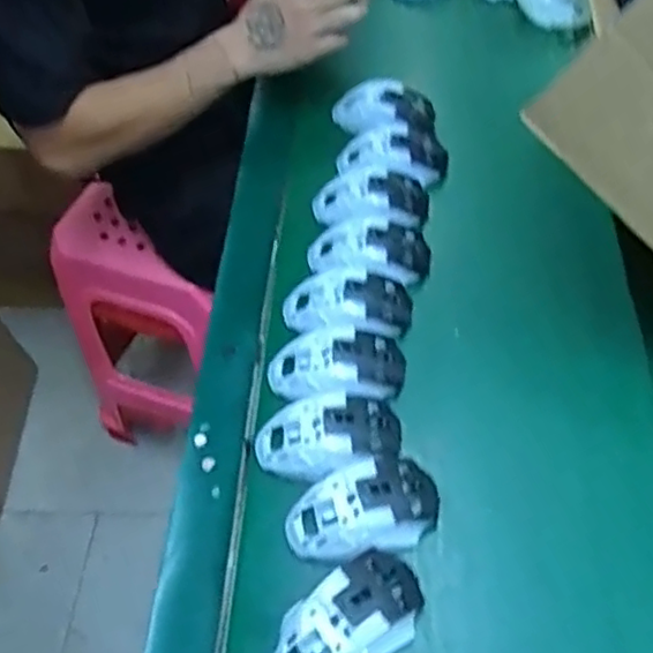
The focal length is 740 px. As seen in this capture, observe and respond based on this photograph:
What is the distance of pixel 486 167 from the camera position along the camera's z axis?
79.8 centimetres

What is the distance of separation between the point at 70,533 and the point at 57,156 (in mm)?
867

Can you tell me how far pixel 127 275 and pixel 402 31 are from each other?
1.688ft

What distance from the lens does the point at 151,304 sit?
1.115m

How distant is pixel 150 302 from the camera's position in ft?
3.656

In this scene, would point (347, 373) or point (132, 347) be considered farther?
point (132, 347)

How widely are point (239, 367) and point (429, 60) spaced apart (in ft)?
1.757

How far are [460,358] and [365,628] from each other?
0.866 feet

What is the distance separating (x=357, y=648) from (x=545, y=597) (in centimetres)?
14.9

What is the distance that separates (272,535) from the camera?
582 millimetres

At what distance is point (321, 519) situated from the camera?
0.557m

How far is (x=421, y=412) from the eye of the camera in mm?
631

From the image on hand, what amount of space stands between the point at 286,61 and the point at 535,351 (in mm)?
410

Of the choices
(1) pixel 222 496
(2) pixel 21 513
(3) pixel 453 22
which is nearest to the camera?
(1) pixel 222 496

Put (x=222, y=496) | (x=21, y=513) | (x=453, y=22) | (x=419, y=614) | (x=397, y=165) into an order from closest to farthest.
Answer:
1. (x=419, y=614)
2. (x=222, y=496)
3. (x=397, y=165)
4. (x=453, y=22)
5. (x=21, y=513)

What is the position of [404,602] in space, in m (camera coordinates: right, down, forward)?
(0.056, 0.199, 0.530)

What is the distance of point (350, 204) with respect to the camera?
74.4cm

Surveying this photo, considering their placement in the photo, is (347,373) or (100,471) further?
(100,471)

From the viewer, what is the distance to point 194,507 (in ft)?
1.948

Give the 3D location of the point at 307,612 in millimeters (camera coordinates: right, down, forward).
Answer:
(-13, 196, 509)

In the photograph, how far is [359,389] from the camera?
2.034 feet

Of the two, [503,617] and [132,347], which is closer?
[503,617]

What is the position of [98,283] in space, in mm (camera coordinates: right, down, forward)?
(-341, -65, 1126)
